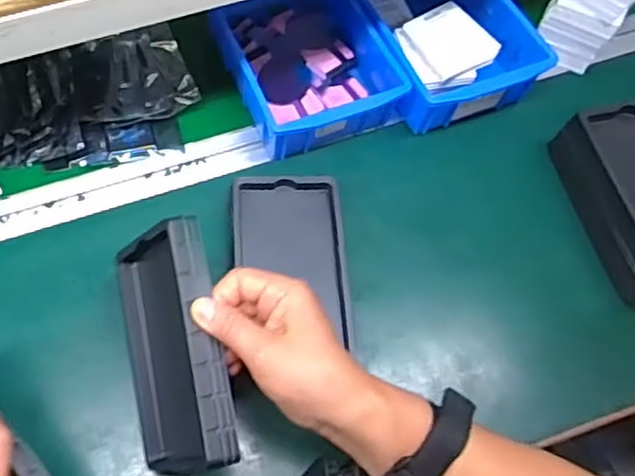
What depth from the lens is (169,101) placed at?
60.4cm

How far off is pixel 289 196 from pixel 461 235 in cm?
15.3

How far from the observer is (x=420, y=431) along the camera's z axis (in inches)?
16.88

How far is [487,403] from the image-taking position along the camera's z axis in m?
0.562

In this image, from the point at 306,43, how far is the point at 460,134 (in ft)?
0.566

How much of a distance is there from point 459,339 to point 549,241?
4.83 inches

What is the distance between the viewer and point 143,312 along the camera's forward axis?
49.3 cm

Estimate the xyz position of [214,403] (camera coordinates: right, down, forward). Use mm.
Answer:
(-65, 102, 411)

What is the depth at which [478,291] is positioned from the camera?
0.592 meters

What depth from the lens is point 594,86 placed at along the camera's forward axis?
696mm

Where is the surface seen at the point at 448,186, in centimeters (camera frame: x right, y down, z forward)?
(11.5, -4.8, 62.2)

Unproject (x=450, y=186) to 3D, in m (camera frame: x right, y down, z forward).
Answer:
(0.117, -0.048, 0.623)

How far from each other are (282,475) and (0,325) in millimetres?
252

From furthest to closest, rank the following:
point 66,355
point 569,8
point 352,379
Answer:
point 569,8 → point 66,355 → point 352,379

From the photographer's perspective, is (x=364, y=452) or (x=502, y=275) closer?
(x=364, y=452)

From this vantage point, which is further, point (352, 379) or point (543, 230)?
point (543, 230)

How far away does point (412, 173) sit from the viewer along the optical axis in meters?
0.621

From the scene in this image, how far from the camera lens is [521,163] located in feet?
2.151

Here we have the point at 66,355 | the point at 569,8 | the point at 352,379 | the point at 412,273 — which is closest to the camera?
the point at 352,379

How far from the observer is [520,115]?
2.219ft

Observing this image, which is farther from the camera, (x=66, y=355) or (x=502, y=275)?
(x=502, y=275)

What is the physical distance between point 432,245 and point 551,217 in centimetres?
11.3

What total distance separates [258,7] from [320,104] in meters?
0.141
